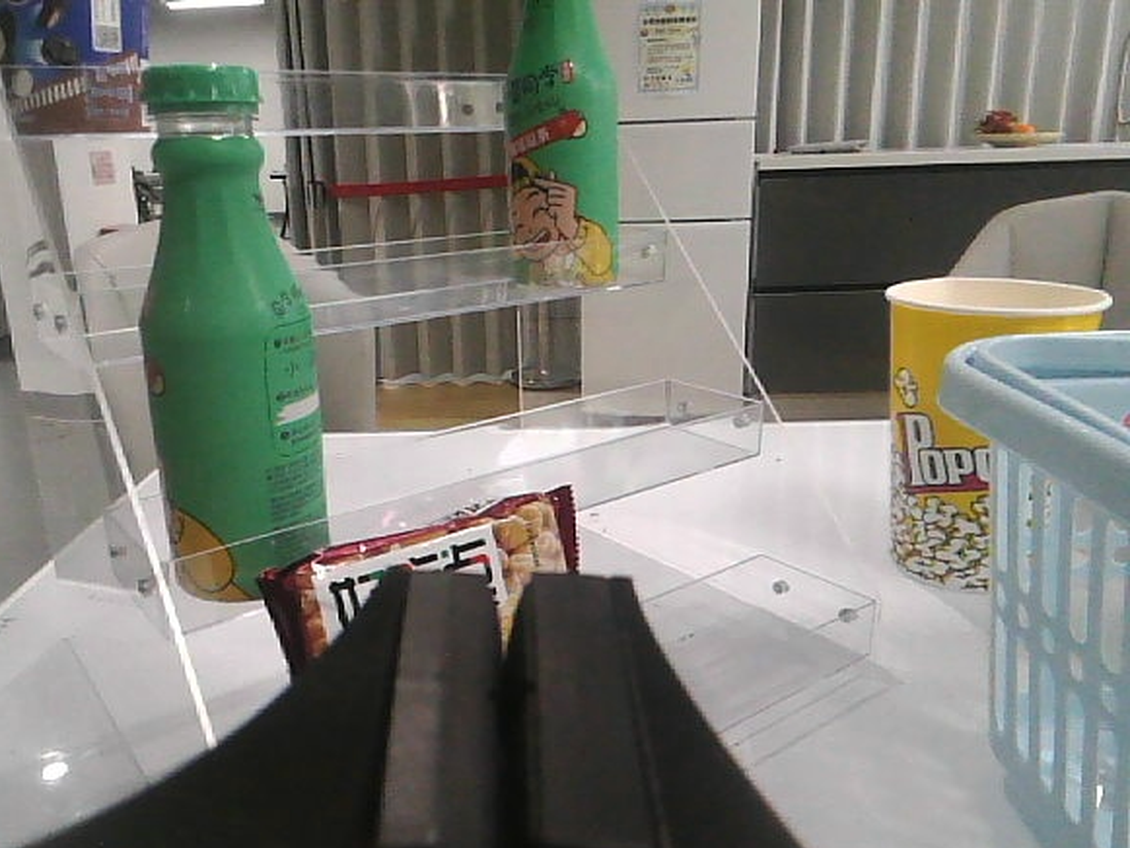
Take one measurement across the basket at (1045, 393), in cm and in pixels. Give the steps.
True span ≈ 20.0 cm
Edge pixels: (1034, 335), (1034, 829)
Span in pixels = 829 - 335 = 494 px
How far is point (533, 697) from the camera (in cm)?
8.4
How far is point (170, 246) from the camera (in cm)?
35.9
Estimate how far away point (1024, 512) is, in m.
0.363
